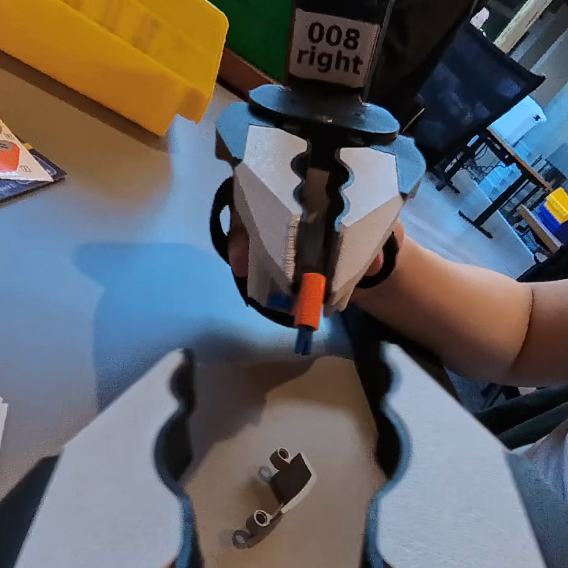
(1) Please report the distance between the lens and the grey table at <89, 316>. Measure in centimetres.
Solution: In camera coordinates, the grey table at <89, 316> has a depth of 24 centimetres.
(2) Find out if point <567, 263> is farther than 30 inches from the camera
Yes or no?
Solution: Yes
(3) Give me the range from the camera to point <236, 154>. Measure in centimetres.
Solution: Looking through the camera, point <236, 154> is about 19 centimetres away.
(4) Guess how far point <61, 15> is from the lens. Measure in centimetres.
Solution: Point <61, 15> appears at a camera distance of 37 centimetres.
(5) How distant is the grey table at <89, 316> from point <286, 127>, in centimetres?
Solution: The estimated distance from the grey table at <89, 316> to point <286, 127> is 13 centimetres.
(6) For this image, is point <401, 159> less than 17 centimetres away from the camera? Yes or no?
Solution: No
